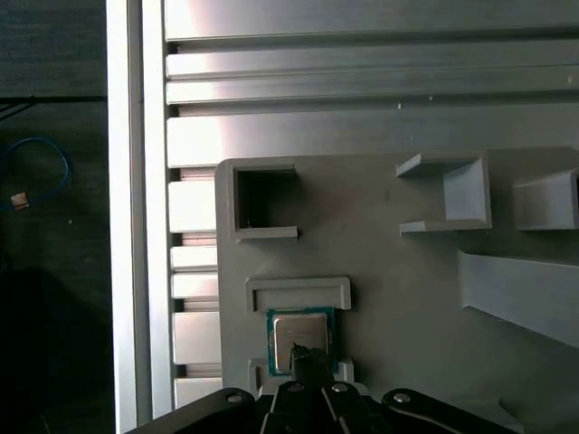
How far away does the tray at (407,271) sit from the point where this was shot?
[A] 67.9 centimeters [B] 37.7 centimeters [C] 21.0 centimeters

C

At what distance from the camera does pixel (270,65) appear?
[A] 11.9 centimeters [B] 22.2 centimeters

B

Pixel (414,400) or pixel (519,114): which one is nearer the camera?
[A] pixel (414,400) [B] pixel (519,114)

A

What's the depth of the cpu at (295,331) in this frame?
[A] 10.2 centimeters [B] 37.3 centimeters [C] 19.5 centimeters

C

What depth does the camera see pixel (486,116) at?
[A] 82.6 centimeters [B] 21.8 centimeters [C] 42.5 centimeters

B

What's the depth of pixel (125,39) in this frame?
[A] 22.2 centimeters [B] 6.3 centimeters [C] 11.8 centimeters [D] 41.5 centimeters

A

